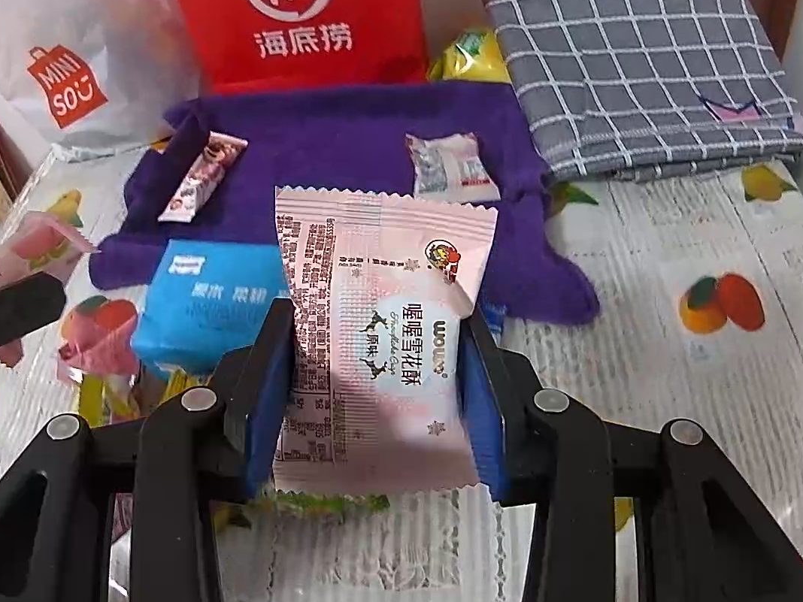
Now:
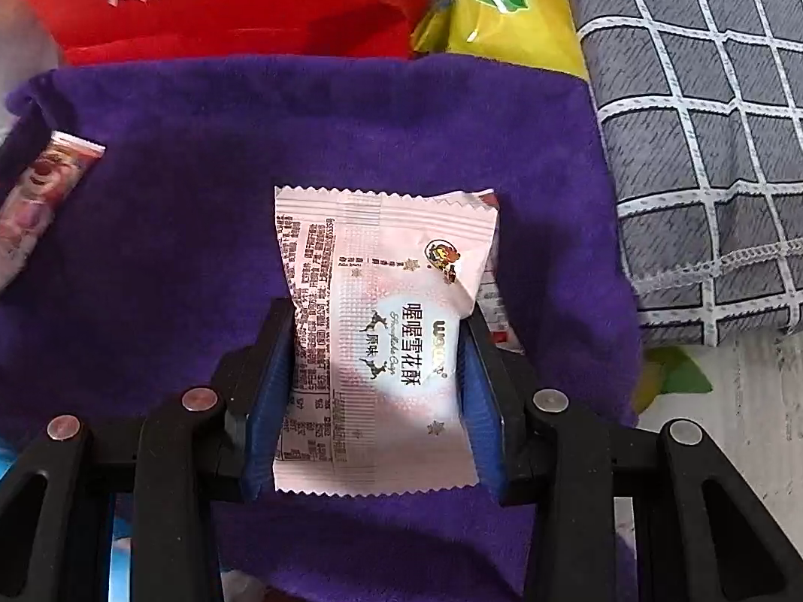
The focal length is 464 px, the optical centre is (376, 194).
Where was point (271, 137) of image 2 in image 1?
[357, 126]
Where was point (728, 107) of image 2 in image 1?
[582, 83]
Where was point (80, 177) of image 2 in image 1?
[237, 155]
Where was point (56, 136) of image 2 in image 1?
[212, 134]
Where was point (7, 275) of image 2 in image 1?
[201, 201]
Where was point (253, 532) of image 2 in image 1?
hidden
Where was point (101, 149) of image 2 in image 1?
[245, 142]
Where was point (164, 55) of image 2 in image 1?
[289, 87]
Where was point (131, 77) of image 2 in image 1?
[267, 100]
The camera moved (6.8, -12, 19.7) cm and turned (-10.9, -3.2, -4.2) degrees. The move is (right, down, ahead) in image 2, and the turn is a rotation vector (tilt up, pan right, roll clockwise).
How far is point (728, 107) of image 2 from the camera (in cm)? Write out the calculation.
Same point in image 1: (582, 83)
Lens distortion: too large to triangulate
Estimated depth ≈ 15.5 cm
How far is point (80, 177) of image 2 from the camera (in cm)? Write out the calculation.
Same point in image 1: (237, 155)
Lens distortion: too large to triangulate
Estimated depth ≈ 23.4 cm
